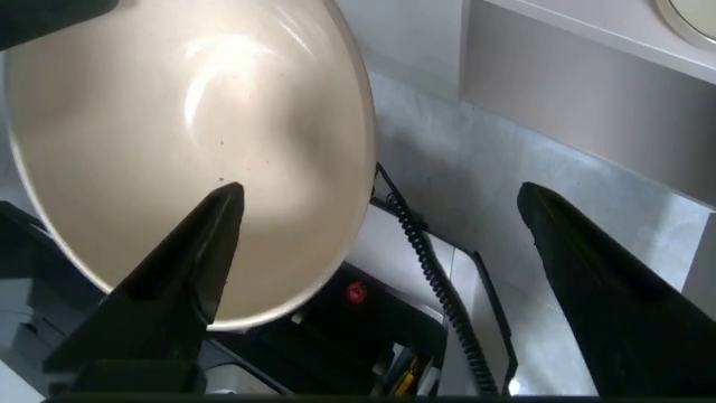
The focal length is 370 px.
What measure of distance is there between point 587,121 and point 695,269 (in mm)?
254

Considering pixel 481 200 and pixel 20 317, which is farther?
pixel 481 200

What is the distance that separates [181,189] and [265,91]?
0.245ft

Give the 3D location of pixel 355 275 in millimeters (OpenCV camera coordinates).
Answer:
(0, 106, 513)

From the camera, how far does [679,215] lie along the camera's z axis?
609mm

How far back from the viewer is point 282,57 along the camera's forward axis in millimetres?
171

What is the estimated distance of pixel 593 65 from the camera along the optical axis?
549 millimetres

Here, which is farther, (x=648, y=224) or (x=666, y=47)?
(x=648, y=224)

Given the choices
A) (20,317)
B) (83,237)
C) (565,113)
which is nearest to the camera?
(83,237)

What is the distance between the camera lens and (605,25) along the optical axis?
0.287m

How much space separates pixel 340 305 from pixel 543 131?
41.6cm

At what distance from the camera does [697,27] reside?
267 mm

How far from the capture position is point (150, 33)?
17.5 cm

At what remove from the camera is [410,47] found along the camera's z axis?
0.445 metres

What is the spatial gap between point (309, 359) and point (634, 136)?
55.3cm

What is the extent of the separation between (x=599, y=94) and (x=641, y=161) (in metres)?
0.117

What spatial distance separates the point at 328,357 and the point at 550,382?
0.500m

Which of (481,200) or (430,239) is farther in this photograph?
(481,200)

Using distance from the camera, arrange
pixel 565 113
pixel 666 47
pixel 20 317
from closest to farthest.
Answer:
pixel 666 47
pixel 20 317
pixel 565 113

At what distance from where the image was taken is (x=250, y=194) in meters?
0.200

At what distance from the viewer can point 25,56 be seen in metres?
0.160

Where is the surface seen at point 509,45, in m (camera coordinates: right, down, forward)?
(0.256, -0.257, 0.599)

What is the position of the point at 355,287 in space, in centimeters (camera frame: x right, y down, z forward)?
(0.0, 12.1, 50.8)
